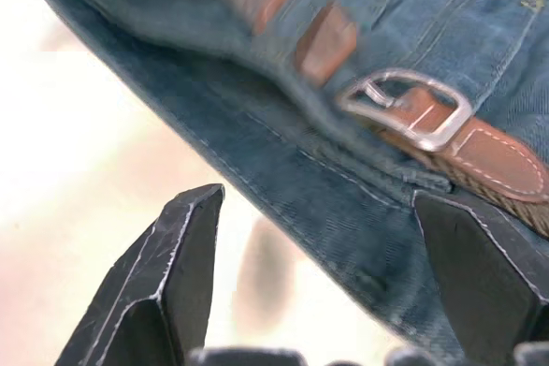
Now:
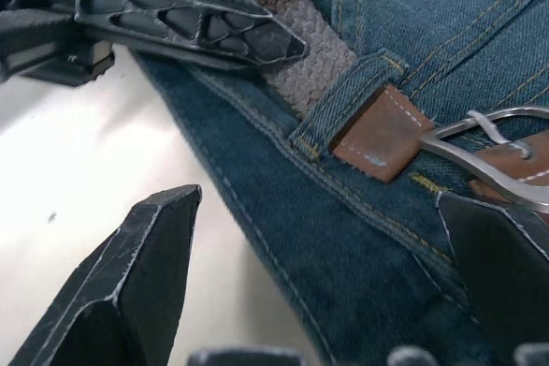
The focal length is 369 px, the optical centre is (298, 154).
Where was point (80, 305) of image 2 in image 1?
on the gripper
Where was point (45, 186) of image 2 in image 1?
out of view
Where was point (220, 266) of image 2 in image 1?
out of view
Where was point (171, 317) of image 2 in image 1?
on the gripper
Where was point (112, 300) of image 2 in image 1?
on the gripper
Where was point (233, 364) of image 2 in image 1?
on the gripper
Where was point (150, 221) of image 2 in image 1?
on the gripper
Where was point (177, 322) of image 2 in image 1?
on the gripper
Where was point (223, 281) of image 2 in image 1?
out of view
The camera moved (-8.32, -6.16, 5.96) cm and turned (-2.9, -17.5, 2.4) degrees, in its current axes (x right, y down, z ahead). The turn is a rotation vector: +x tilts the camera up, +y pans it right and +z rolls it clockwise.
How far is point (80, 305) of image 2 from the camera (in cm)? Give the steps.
Match in image 1: it moves with the camera, so can't triangulate
Depth by eye ≈ 5.7 cm
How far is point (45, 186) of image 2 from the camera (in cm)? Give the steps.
Match in image 1: out of view, so can't triangulate
Depth by eye ≈ 17.3 cm
